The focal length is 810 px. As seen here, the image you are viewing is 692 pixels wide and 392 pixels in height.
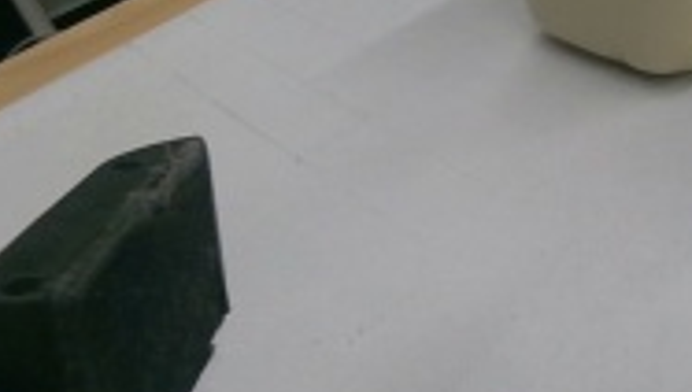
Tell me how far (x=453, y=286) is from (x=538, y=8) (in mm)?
119

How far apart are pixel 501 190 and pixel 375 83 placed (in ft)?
0.283

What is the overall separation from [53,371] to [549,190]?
7.23 inches

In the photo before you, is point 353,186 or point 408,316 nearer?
point 408,316

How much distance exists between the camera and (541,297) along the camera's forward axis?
0.675 ft

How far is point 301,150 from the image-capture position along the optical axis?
28.8 centimetres

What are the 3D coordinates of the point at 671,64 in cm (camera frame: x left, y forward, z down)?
(-10.5, 25.0, -4.3)

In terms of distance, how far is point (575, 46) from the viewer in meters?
0.291

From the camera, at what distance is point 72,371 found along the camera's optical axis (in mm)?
76

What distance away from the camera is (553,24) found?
0.281 metres

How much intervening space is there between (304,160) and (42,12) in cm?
145.2

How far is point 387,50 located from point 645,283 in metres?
0.163

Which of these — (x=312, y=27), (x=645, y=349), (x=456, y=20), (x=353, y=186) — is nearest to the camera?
(x=645, y=349)

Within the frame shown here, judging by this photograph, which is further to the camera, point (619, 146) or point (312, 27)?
point (312, 27)

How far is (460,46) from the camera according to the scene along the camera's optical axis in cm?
31.4

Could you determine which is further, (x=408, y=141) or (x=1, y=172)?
(x=1, y=172)

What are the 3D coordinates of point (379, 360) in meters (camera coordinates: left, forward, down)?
(-0.009, 0.206, 0.042)

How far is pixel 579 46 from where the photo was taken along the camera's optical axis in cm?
27.8

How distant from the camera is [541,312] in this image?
7.94 inches

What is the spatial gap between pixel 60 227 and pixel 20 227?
226mm

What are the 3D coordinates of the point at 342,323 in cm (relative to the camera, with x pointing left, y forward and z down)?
(0.0, 22.0, 3.5)

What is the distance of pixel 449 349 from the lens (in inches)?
7.94

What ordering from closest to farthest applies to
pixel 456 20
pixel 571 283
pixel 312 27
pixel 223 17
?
pixel 571 283, pixel 456 20, pixel 312 27, pixel 223 17
